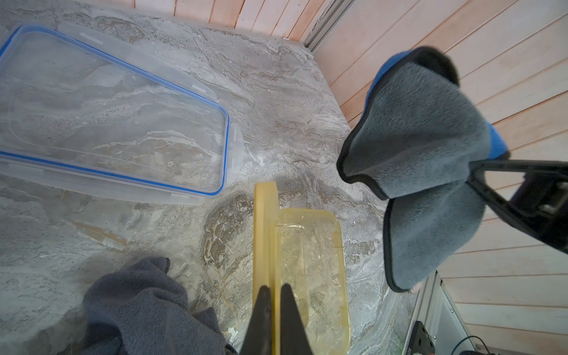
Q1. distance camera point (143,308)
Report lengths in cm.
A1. It's roughly 14.9 centimeters from the lens.

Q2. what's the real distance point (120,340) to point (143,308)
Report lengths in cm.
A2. It comes to 3.8 centimeters.

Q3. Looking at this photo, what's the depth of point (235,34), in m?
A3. Its depth is about 0.417 meters.

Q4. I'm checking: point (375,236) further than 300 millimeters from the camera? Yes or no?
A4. Yes

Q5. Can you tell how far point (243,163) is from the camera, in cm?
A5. Approximately 32.1 centimeters.

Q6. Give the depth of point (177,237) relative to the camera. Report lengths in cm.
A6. The camera is 23.3 centimeters from point (177,237).

